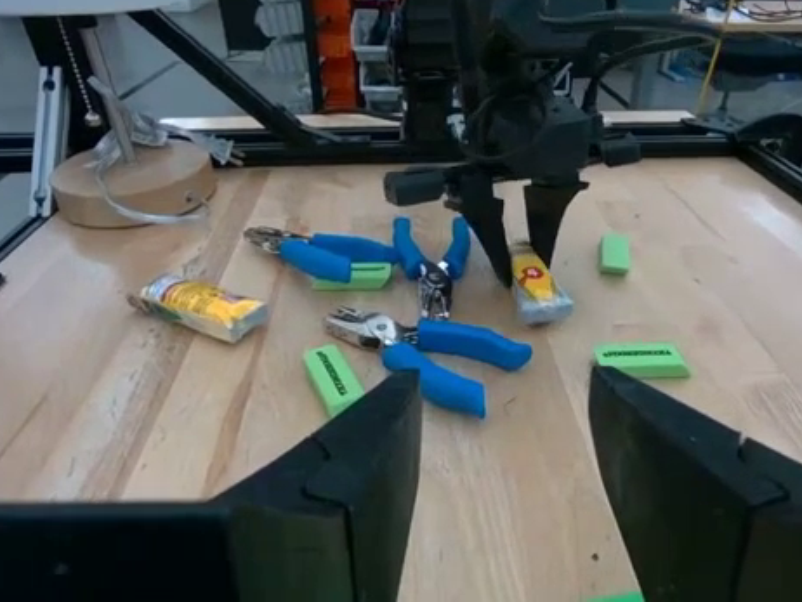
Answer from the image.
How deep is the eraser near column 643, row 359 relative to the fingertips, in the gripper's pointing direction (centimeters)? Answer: 21 centimeters.
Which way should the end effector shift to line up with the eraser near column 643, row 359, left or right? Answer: Right.
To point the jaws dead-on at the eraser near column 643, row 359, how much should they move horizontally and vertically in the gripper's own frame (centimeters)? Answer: 11 centimeters right, then 10 centimeters down.
